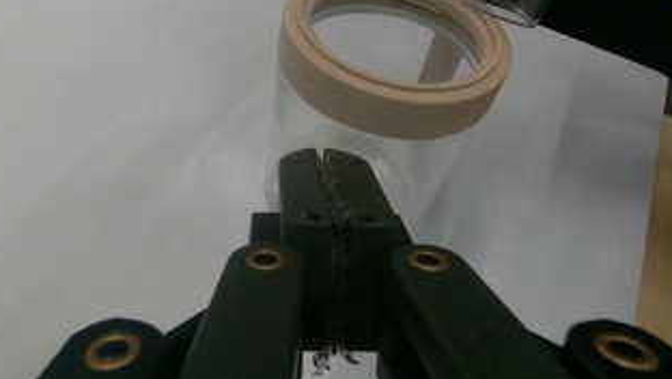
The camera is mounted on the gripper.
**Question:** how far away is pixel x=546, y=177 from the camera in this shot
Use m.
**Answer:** ~0.270 m

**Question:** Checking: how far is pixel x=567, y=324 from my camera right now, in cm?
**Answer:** ~21.4 cm

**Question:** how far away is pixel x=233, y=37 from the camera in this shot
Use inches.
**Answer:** ~11.7 in

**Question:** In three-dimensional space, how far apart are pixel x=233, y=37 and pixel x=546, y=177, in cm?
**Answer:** ~20.5 cm

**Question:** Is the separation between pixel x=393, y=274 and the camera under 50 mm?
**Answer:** nope

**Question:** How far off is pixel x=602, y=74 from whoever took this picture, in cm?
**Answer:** ~34.6 cm

